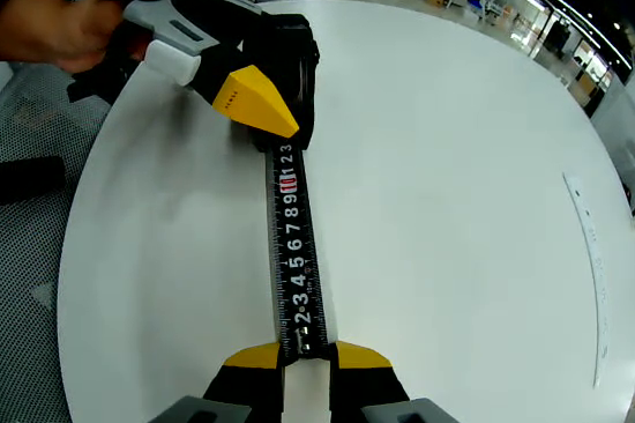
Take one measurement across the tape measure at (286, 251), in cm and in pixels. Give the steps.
True span ≈ 2.3 cm
Edges: (270, 253), (315, 248)
Span in the image = √((315 - 270)² + (253 - 248)²) = 45 px
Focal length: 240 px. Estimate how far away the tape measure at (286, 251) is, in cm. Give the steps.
Depth = focal length × true span / span in the image = 240 × 2.3 / 45 = 12.3 cm
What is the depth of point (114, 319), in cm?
12.5
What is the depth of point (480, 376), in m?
0.114
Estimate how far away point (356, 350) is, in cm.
9.1
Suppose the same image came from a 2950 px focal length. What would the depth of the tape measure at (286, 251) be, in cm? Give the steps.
Depth = focal length × true span / span in the image = 2950 × 2.3 / 45 = 150.8 cm
